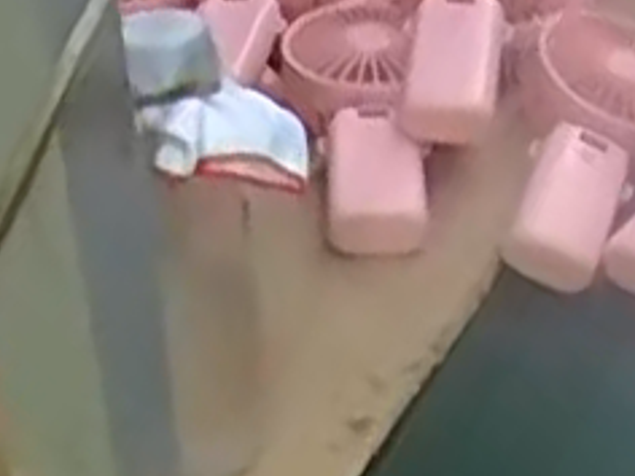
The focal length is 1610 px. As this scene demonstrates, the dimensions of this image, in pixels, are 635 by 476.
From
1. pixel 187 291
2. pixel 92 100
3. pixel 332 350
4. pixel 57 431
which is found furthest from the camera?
pixel 332 350

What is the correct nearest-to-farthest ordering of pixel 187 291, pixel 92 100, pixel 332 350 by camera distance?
1. pixel 92 100
2. pixel 187 291
3. pixel 332 350

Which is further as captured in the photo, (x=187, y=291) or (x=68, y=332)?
(x=187, y=291)

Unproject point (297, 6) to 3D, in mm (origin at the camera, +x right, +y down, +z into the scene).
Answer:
(-11, -122, 853)

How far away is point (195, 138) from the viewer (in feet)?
1.688

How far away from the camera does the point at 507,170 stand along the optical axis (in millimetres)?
750

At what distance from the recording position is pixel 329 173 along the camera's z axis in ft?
2.457

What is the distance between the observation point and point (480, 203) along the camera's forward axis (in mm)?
729

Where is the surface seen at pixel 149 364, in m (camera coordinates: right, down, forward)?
(-0.053, 0.040, 0.517)

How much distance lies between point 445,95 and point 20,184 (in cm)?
32.6

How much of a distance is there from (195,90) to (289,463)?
15.7 cm

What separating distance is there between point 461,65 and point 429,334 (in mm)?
151

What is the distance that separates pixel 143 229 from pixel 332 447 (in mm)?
154

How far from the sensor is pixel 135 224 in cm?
48.9

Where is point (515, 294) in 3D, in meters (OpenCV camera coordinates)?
(0.086, 0.025, 0.702)

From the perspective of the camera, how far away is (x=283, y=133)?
1.708 ft

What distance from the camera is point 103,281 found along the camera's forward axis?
48.1cm

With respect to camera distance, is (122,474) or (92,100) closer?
(92,100)

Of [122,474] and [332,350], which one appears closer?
[122,474]

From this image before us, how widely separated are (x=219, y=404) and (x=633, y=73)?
0.325m

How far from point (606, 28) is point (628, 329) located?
19.3cm

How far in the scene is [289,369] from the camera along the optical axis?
0.646 metres

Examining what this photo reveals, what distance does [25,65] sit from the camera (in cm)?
43.4
